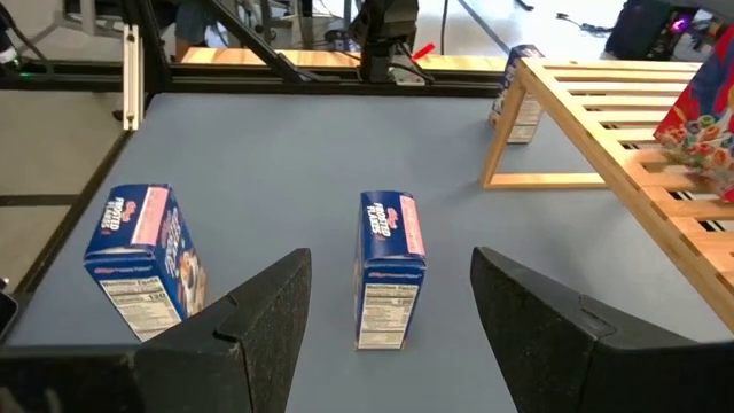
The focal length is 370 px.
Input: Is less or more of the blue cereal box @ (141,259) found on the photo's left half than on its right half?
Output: More
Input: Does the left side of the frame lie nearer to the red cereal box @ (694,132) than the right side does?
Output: No
